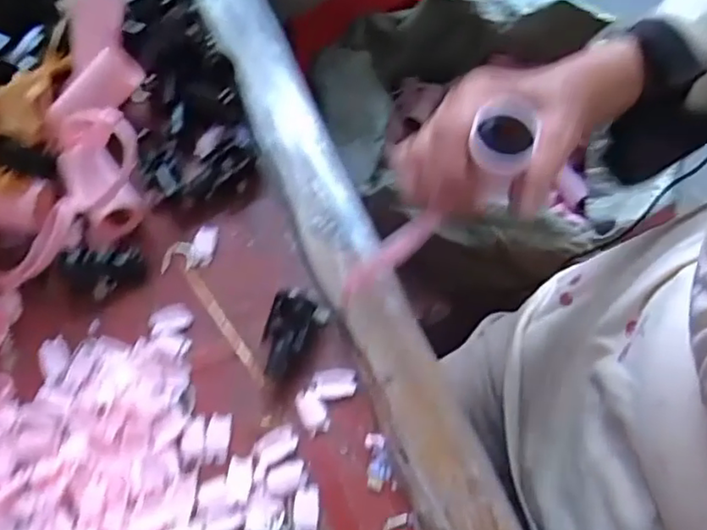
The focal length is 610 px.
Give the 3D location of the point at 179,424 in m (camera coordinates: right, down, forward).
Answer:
(-0.103, 0.094, 0.362)

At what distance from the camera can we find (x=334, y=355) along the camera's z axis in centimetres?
37.3

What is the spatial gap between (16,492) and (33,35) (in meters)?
0.317

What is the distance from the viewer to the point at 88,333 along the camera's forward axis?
1.284ft

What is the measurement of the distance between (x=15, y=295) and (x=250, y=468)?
19.4 centimetres

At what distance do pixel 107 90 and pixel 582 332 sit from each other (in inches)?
13.91

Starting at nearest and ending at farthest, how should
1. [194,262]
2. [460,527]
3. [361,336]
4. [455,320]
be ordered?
[460,527] → [361,336] → [194,262] → [455,320]

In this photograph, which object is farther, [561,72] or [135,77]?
[135,77]

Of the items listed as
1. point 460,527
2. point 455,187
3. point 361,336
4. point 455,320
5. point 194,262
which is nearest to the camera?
point 455,187

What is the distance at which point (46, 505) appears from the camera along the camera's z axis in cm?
34.1

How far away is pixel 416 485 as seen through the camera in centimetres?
33.2

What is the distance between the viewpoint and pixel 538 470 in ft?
1.232

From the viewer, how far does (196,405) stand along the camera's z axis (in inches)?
14.71

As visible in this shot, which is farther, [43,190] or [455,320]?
[455,320]

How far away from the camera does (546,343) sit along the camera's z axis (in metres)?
0.408

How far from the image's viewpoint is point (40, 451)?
359mm

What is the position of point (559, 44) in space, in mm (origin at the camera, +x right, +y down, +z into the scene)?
(250, -268, 742)

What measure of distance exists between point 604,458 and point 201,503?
0.744ft

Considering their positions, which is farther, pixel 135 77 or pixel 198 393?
pixel 135 77

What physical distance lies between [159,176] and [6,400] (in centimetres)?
16.8

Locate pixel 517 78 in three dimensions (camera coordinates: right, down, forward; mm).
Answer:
(88, -101, 329)

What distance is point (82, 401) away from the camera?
36.5 cm

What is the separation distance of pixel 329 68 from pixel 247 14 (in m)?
0.257
